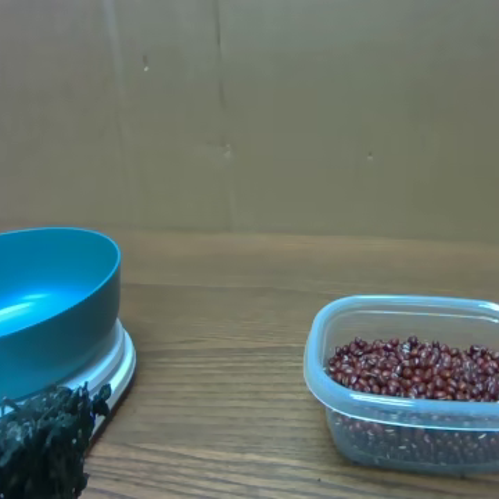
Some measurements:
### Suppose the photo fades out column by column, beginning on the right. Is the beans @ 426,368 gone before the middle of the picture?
Yes

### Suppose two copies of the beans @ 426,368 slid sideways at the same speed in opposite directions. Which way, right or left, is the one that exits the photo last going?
Left

